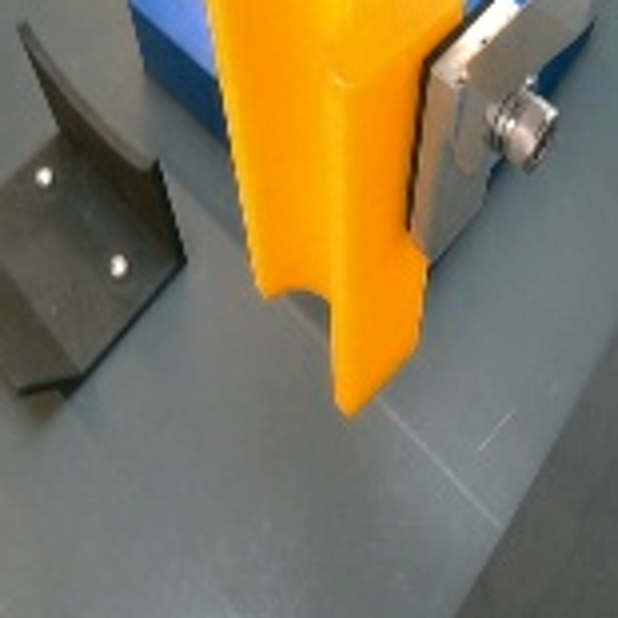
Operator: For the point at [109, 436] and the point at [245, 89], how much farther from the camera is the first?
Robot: 0.194 m
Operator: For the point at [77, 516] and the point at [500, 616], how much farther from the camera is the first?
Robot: 0.048 m
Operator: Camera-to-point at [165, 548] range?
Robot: 0.315 m
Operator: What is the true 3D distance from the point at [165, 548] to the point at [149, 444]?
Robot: 0.042 m
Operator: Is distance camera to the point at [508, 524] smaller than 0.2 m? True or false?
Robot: False
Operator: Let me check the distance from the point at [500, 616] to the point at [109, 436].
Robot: 0.205 m
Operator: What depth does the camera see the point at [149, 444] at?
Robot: 0.335 m
